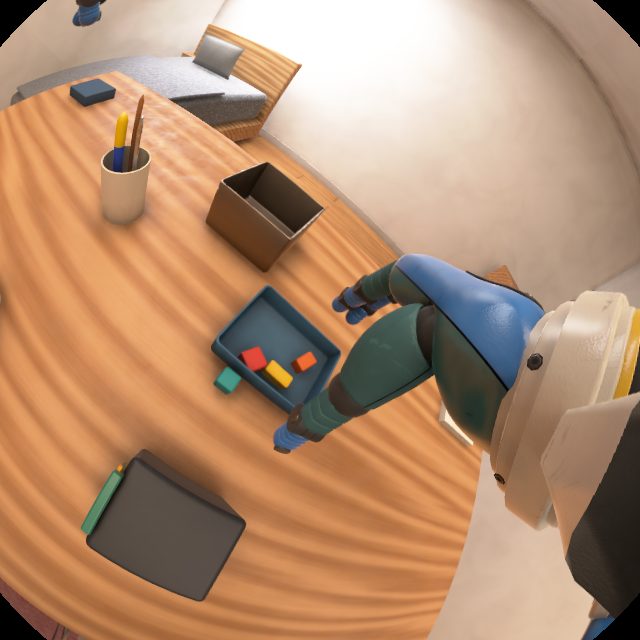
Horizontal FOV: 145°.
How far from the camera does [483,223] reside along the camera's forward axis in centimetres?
176.2

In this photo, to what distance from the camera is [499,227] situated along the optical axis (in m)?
1.71

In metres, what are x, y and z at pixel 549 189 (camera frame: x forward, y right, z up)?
(1.253, 1.861, 1.058)

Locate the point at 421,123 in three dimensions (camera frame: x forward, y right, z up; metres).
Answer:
(1.428, 0.780, 1.511)

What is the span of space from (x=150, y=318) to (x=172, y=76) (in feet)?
5.94

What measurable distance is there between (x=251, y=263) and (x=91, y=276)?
0.760 ft

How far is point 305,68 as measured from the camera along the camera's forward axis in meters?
1.36

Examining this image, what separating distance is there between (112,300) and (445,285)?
322mm

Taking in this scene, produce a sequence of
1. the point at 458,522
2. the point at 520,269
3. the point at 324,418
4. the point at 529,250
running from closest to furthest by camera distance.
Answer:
the point at 324,418 → the point at 458,522 → the point at 529,250 → the point at 520,269

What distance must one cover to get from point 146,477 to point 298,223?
416 mm

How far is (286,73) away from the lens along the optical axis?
127.7cm

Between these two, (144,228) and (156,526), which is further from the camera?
(144,228)

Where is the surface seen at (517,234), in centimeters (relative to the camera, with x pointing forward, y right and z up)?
(165.9, 172.8, 74.8)

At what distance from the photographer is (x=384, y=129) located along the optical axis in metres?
1.58

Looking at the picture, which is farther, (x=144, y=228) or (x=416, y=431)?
(x=416, y=431)

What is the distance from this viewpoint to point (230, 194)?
289 mm

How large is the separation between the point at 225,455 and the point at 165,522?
124 mm

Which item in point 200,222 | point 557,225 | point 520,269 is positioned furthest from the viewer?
point 520,269

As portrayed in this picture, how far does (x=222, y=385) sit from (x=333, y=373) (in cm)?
17.4

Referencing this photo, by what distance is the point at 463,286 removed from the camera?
0.07 meters

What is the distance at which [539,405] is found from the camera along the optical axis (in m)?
0.03

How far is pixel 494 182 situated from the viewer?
1.48 meters

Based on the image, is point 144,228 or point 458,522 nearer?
point 144,228
